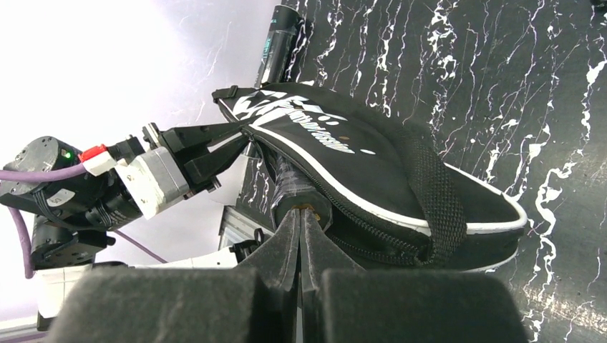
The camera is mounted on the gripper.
[request] A crop window starts centred on the image; to move it farther from the zipper @ (405,246), should it slide right or left?
[reply] left
[request] Turning the photo 90 degrees so its right edge becomes the bottom, would the zipper @ (405,246) be below or above the gripper?
[reply] below
